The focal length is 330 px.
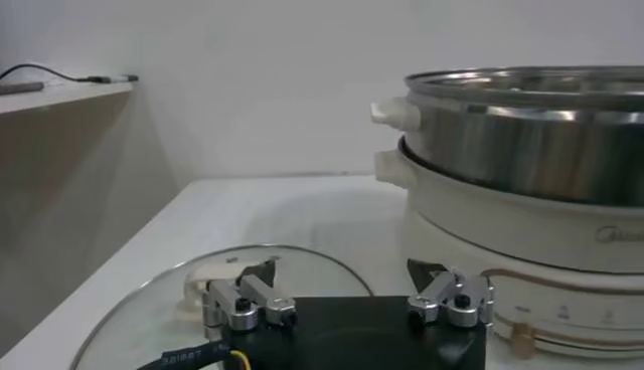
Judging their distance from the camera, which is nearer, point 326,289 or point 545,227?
point 545,227

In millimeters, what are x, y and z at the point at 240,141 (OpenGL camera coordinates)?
(-180, 100, -708)

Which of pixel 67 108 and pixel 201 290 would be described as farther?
pixel 67 108

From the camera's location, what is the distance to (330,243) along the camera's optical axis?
468 mm

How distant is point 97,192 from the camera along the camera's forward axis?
773 millimetres

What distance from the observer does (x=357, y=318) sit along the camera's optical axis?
6.14 inches

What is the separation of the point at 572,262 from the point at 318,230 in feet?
1.061

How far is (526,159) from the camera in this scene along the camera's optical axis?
230 mm

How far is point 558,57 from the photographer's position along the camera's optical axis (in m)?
0.609

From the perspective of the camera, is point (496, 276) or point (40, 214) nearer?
point (496, 276)

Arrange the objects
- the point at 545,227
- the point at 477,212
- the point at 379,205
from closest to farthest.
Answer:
1. the point at 545,227
2. the point at 477,212
3. the point at 379,205

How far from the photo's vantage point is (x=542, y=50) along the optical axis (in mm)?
605

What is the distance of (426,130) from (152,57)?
60.2cm

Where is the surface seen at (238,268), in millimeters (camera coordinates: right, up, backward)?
(-81, -76, -310)

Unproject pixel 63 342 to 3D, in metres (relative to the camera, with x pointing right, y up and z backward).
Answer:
(-0.258, -0.152, -0.323)

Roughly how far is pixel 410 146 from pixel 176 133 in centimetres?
55.2

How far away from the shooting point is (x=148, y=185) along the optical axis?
0.759m

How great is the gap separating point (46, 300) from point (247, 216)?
2.557ft

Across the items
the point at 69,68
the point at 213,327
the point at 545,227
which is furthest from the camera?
the point at 69,68

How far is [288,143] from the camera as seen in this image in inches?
27.71

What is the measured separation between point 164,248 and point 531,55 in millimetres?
713

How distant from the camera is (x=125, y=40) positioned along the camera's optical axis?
2.133 ft

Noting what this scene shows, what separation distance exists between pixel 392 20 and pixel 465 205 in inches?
17.99
